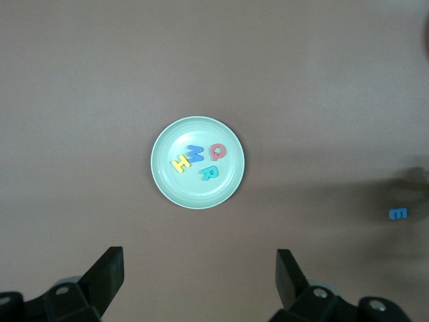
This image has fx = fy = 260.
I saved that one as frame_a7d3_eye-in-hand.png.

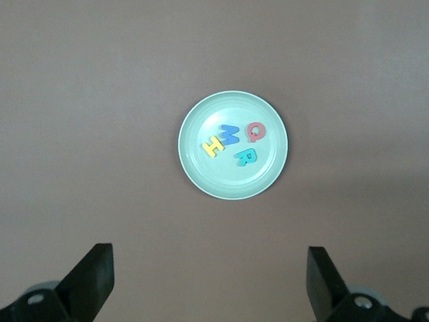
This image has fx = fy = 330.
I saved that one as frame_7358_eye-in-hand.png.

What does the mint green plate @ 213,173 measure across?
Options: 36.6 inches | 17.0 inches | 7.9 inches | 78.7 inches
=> 7.9 inches
